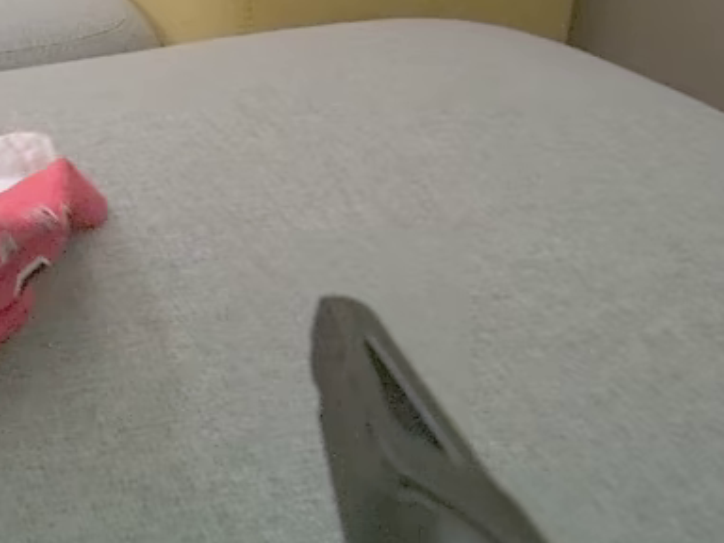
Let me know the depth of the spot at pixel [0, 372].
Approximately 25.8 cm.

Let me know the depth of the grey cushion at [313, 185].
Approximately 36.7 cm.

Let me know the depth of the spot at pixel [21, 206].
Approximately 27.0 cm.

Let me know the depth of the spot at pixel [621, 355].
Approximately 29.8 cm.

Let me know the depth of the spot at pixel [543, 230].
Approximately 35.2 cm.

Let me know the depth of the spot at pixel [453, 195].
Approximately 36.8 cm.

